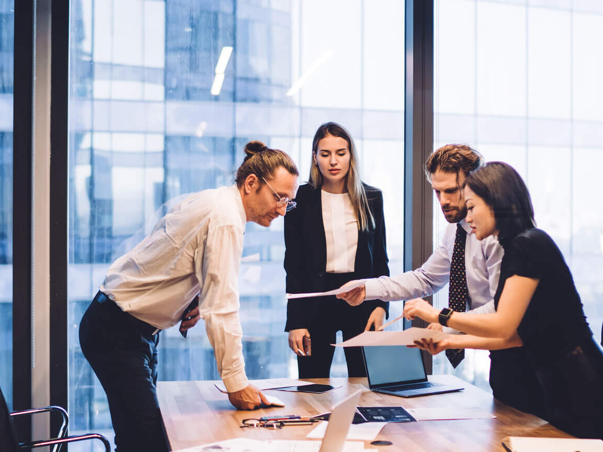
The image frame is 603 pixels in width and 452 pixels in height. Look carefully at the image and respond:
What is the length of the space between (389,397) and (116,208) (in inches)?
71.3

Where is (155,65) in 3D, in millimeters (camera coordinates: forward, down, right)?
(3856, -796, -720)

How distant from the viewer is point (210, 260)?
245 cm

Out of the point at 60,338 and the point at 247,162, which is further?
the point at 60,338

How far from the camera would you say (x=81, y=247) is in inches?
149

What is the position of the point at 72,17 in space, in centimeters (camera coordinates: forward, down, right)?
(380, -100, -110)

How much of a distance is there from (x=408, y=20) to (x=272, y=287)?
1602mm

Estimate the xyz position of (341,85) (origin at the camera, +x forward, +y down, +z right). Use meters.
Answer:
(3.92, -0.73, 0.21)

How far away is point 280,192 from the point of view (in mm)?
2658

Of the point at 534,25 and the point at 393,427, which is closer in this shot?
the point at 393,427

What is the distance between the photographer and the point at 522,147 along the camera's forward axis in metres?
3.98

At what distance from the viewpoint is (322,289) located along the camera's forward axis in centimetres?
340

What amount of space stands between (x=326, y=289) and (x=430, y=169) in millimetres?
756

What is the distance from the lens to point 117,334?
2.71m

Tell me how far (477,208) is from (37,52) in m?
2.34

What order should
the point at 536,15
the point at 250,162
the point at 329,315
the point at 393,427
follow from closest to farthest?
the point at 393,427 < the point at 250,162 < the point at 329,315 < the point at 536,15

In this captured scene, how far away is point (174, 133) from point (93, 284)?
0.85 metres

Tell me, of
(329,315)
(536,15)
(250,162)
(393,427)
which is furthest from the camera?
(536,15)

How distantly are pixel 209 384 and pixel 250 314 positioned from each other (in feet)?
3.09

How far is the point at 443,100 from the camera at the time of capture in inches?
157

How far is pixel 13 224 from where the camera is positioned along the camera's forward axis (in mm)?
3684

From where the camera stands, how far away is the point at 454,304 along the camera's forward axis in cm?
303

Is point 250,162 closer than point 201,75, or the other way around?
point 250,162
